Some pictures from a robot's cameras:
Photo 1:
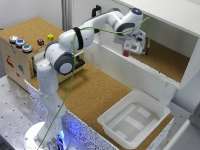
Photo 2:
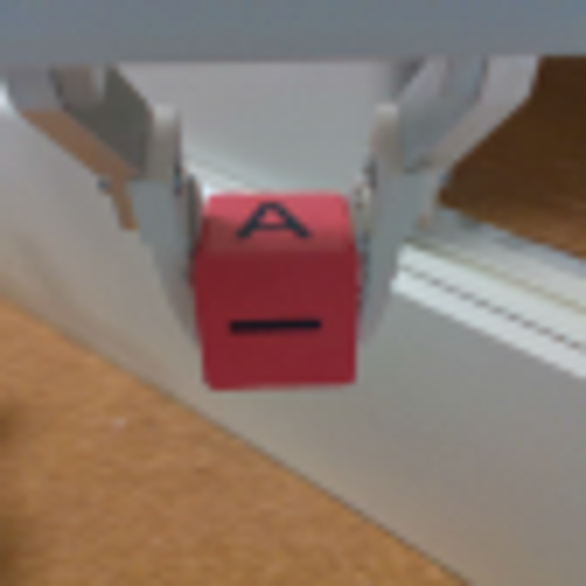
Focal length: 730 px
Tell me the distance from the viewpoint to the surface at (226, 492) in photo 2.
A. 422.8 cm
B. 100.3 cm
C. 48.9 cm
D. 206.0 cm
C

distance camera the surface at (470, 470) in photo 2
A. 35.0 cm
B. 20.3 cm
A

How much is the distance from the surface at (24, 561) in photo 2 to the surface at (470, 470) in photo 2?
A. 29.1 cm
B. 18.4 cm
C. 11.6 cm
A

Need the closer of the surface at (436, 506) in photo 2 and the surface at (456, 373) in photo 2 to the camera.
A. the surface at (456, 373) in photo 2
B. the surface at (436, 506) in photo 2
A

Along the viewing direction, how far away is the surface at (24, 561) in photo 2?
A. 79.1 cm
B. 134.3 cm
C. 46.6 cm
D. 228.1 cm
C

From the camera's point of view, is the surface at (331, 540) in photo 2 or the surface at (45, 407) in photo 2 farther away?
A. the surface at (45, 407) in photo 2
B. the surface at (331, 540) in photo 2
A

